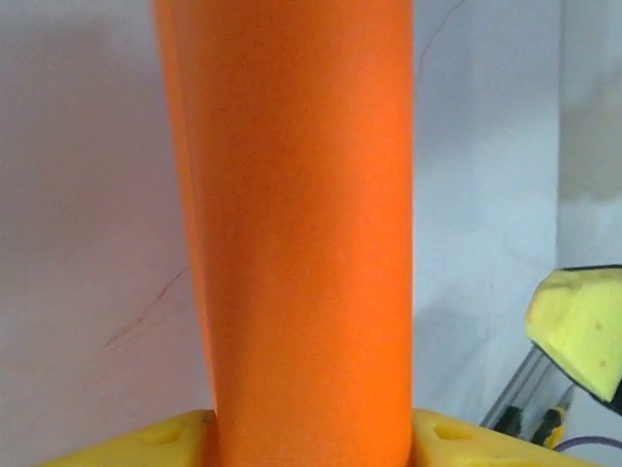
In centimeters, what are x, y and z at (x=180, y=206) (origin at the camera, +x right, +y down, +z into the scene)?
(-4.3, -0.9, 16.1)

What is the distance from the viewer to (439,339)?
1.062ft

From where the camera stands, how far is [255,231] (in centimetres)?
6.4

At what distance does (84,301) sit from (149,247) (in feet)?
0.084

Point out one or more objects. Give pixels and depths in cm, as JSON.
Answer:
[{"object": "orange paper", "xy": [300, 252], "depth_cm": 6.3}]

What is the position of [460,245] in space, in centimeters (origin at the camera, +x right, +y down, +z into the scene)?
(10.1, 0.8, 33.5)

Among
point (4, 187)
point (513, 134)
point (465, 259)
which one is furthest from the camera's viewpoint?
point (513, 134)

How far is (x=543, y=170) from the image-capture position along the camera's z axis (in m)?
0.466

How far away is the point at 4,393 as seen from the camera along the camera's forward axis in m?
0.123

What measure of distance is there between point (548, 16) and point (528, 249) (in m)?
0.203

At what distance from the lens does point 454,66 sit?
0.303 metres

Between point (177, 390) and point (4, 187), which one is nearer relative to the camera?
point (4, 187)

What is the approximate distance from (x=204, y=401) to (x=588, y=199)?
1.746ft

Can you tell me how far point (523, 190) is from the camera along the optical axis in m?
0.428

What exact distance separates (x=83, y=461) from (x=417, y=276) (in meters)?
0.244

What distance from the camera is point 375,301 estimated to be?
0.067 metres

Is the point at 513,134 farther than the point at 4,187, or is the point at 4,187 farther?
the point at 513,134

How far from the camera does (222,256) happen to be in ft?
0.218
